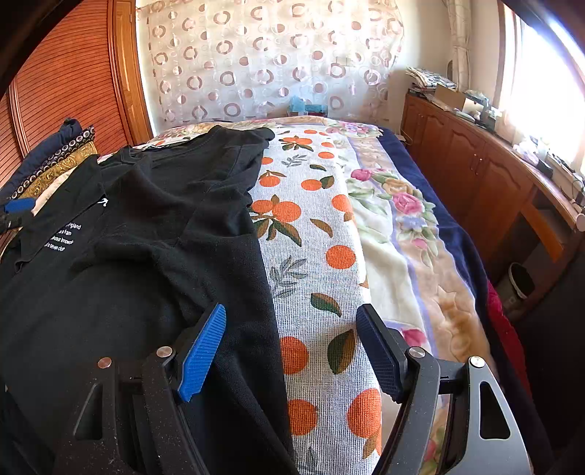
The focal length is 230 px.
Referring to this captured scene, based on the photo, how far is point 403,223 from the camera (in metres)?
0.605

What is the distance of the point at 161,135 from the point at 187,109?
31.69 inches

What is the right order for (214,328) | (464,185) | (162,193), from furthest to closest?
(464,185) > (162,193) > (214,328)

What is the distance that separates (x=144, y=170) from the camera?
0.233m

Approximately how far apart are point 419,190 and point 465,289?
43.6 centimetres

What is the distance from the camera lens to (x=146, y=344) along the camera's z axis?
110 millimetres

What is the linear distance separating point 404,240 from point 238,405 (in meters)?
0.572

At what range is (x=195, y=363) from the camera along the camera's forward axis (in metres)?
0.074

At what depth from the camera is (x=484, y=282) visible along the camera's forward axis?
42.9cm

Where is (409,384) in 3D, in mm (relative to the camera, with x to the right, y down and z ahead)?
(40, 47, 62)

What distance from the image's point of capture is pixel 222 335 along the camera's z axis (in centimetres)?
11.8

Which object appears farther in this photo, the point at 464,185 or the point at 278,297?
the point at 464,185

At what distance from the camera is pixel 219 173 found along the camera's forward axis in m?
0.221

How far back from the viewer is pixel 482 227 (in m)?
0.900

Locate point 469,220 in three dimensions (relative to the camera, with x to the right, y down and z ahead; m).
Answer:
(0.977, -0.155, 1.005)

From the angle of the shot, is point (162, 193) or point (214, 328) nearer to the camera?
point (214, 328)

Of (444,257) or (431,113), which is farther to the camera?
(431,113)

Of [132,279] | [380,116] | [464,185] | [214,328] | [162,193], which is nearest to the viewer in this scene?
[214,328]

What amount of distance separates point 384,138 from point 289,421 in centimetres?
128.3

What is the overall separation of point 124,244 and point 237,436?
16.2 cm

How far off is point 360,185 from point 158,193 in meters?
0.658

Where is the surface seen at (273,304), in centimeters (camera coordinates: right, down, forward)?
(-1.2, 3.4, 13.5)

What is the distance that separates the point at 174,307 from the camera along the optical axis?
127 millimetres
